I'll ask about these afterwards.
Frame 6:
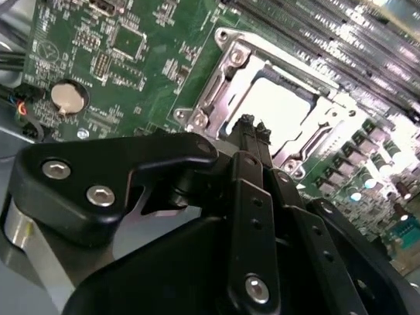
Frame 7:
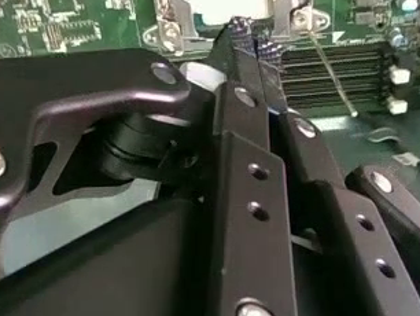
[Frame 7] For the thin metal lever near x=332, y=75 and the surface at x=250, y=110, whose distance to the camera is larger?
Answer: The thin metal lever near x=332, y=75.
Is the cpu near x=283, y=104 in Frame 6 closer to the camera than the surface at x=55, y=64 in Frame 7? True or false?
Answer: False.
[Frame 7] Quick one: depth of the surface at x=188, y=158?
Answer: 11.5 centimetres.
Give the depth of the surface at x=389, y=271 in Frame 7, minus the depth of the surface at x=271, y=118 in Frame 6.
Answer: -10.1 centimetres.
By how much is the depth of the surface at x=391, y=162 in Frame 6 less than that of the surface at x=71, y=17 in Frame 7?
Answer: 8.5 centimetres.
